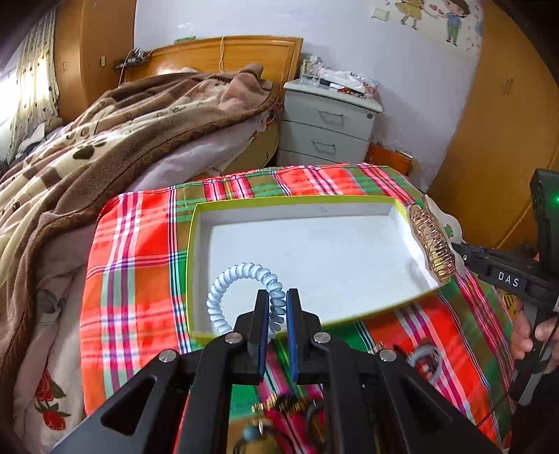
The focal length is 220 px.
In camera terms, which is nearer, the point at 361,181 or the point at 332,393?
the point at 332,393

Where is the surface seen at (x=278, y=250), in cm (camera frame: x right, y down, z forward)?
(0.2, 1.1, 23.5)

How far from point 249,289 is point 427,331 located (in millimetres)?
205

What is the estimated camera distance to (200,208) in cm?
23.2

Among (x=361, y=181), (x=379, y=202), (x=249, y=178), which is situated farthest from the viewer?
(x=361, y=181)

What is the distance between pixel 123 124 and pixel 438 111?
64.16 inches

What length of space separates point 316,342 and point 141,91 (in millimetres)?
1370

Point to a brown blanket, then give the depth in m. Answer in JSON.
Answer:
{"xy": [105, 147], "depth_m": 0.445}

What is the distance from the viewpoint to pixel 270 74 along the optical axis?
933 mm

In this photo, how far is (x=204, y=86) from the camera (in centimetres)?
75.3

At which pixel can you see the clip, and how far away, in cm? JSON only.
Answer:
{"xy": [432, 241], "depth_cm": 16.0}

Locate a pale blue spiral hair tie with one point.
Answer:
[228,280]

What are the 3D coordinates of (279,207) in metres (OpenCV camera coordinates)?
(0.004, -0.039, 0.256)

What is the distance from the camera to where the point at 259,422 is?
0.122 meters

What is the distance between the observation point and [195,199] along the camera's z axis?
0.274 meters

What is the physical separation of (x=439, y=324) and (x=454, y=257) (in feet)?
0.327

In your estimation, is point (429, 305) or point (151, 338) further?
point (429, 305)

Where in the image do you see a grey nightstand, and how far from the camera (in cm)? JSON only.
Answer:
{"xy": [325, 126], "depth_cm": 77.3}

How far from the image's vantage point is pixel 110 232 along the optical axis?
0.739ft

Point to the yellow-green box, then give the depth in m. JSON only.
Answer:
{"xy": [190, 258], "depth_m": 0.185}

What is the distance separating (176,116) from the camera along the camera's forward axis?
0.447 meters

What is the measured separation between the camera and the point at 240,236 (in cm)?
24.2
